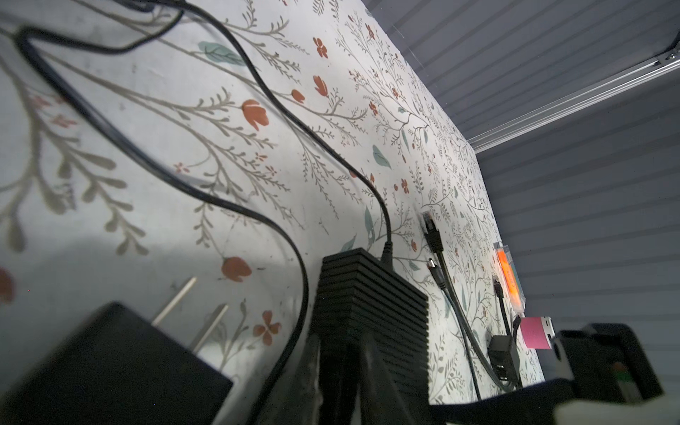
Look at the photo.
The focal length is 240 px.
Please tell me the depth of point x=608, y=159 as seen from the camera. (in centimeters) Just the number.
59.5
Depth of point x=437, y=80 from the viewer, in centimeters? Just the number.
51.8
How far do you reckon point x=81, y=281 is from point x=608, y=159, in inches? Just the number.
36.3
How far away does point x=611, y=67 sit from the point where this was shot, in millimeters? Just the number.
559
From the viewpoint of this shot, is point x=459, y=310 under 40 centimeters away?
yes
